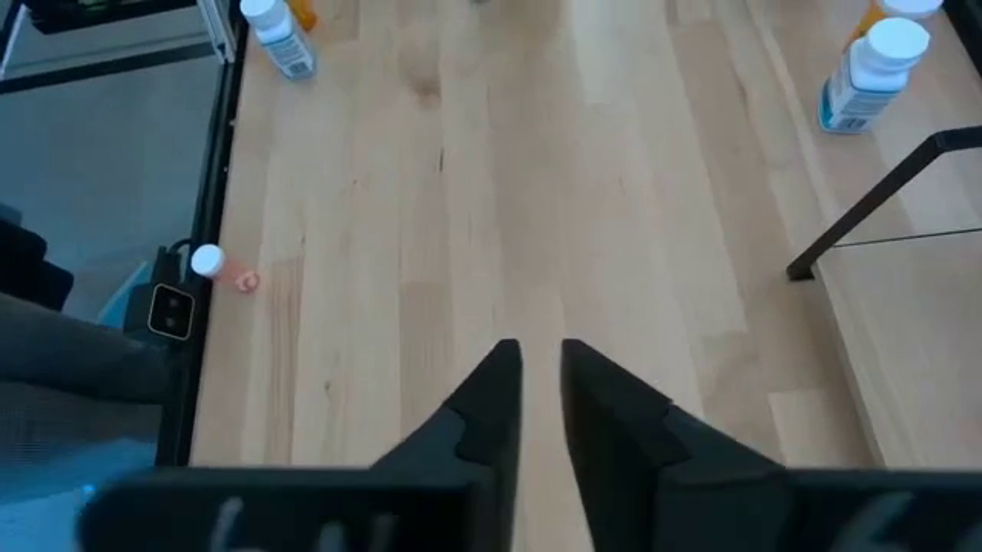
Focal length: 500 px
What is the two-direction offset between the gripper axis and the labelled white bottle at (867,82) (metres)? 0.279m to the right; 0.061m up
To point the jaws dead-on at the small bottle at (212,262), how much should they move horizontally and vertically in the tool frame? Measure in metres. 0.243m to the left; 0.081m down
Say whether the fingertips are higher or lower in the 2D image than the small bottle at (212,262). lower
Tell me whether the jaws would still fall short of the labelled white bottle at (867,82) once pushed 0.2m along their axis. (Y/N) Y
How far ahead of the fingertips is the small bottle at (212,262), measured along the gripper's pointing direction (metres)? approx. 0.293m
